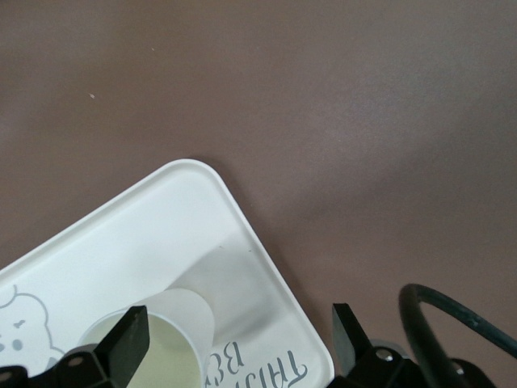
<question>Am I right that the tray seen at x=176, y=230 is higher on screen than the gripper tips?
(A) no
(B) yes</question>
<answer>B</answer>
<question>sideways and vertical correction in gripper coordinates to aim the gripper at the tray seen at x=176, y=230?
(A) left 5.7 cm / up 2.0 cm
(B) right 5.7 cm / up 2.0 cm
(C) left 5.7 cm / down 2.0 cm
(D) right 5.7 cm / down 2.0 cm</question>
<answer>A</answer>
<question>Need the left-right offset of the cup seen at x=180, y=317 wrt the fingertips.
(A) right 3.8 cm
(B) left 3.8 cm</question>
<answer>B</answer>
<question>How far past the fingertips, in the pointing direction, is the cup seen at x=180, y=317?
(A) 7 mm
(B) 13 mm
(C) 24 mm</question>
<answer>C</answer>
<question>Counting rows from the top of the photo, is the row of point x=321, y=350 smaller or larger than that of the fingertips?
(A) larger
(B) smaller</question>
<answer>A</answer>
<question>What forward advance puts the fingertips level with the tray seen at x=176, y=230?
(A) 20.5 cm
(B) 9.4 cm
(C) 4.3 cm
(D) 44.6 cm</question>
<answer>B</answer>
